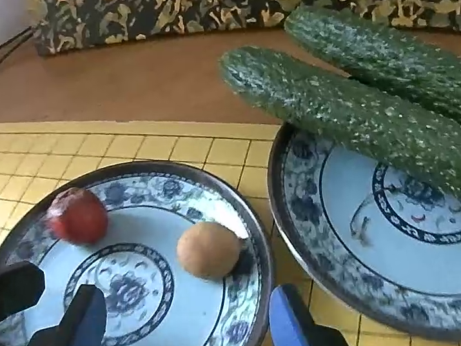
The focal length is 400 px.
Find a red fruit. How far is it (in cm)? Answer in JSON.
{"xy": [77, 216], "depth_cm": 18.9}
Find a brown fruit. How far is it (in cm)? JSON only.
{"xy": [208, 250], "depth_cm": 16.4}
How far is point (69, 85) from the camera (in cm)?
34.6
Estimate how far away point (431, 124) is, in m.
0.15
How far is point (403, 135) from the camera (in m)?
0.15
